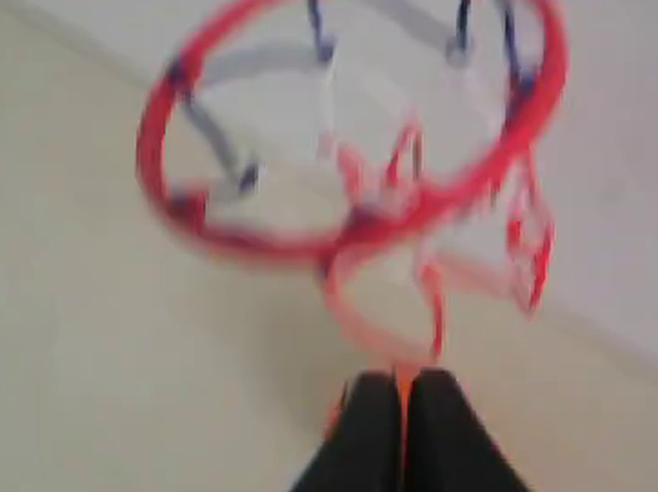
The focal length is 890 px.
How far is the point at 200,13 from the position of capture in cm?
44.7

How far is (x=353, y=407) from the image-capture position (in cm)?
10.5

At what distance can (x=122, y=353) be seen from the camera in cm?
48.6

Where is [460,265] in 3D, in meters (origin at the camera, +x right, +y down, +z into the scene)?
(0.065, 0.010, 0.436)

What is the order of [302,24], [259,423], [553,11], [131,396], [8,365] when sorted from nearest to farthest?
[553,11]
[302,24]
[259,423]
[131,396]
[8,365]

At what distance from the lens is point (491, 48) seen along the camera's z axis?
0.901ft

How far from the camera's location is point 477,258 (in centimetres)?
41.4

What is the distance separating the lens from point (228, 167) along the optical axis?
56.1cm

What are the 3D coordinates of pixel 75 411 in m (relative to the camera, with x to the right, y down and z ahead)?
(-0.126, 0.082, 0.470)

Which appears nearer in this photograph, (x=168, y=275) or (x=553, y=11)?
(x=553, y=11)

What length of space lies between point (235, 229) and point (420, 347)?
14.0cm

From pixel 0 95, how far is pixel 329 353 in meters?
0.419

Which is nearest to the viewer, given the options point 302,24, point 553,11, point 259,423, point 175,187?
point 553,11

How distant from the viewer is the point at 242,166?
55.9 centimetres

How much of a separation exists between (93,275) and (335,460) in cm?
46.7

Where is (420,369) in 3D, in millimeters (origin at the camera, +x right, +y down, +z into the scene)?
(42, 56, 406)

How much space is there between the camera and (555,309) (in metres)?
0.392

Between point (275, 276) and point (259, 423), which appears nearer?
point (259, 423)

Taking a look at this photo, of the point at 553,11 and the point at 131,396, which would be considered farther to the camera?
the point at 131,396

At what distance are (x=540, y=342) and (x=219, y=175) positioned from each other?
244 mm

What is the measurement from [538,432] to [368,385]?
0.913 ft

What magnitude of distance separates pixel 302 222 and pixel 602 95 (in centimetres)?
28.2

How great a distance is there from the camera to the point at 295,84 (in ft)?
1.344
